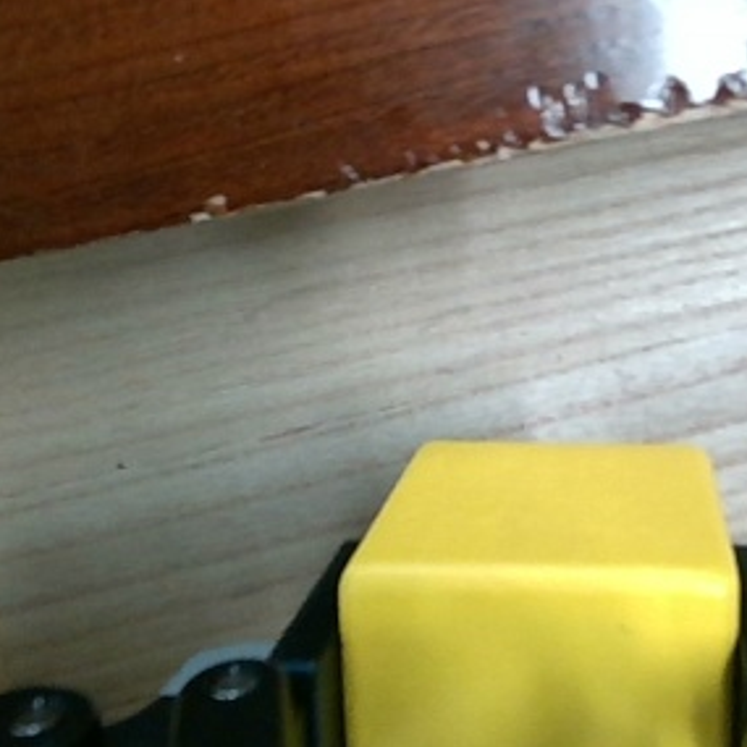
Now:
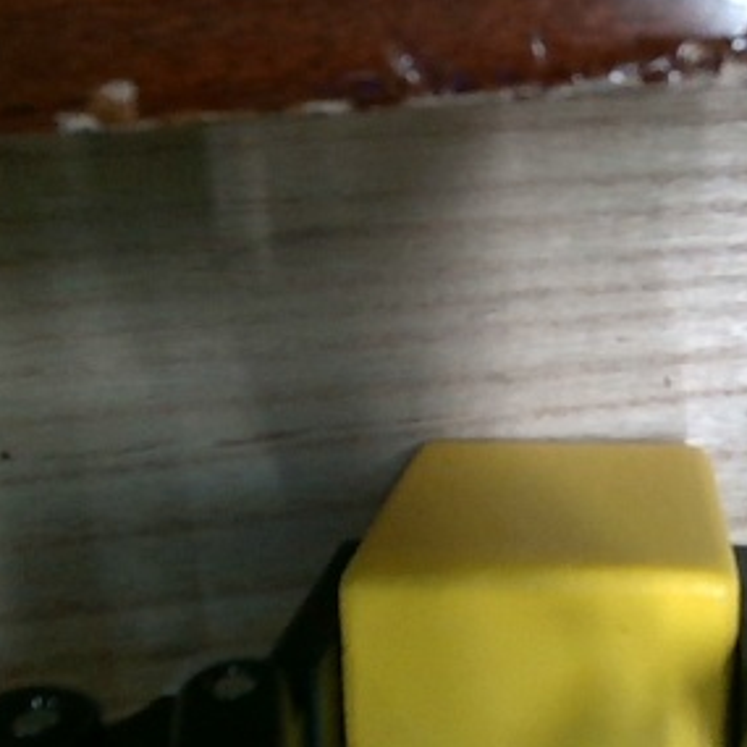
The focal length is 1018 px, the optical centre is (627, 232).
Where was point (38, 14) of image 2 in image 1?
[173, 165]
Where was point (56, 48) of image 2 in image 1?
[183, 179]
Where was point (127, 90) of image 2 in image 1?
[217, 194]
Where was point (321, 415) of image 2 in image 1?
[328, 411]
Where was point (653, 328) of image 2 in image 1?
[544, 323]
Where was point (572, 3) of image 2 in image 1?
[421, 125]
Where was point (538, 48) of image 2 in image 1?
[408, 148]
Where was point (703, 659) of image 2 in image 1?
moved
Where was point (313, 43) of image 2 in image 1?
[301, 160]
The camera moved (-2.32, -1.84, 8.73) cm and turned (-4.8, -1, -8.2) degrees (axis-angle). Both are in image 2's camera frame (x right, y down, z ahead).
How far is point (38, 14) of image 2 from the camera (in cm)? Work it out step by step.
Match in image 1: (173, 165)
Lens distortion: too large to triangulate
Estimated depth ≈ 7.5 cm
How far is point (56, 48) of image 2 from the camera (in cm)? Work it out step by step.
Match in image 1: (183, 179)
Lens distortion: small
With the camera's turn undone = (183, 179) rotated by (4.8, 1, 8.2) degrees = (218, 32)
Shift in x = 218 − 56 = 162 px
Pixels from centre = 218 − 627 = -409 px
Depth = (focal length × move right − pixels from centre × move ahead) ÷ shift = (1018 × (-2.32) − (-409) × 8.73) ÷ 162 = (-2361.76 − (-3570.57)) ÷ 162 = 1208.81 ÷ 162 = 7.5 cm
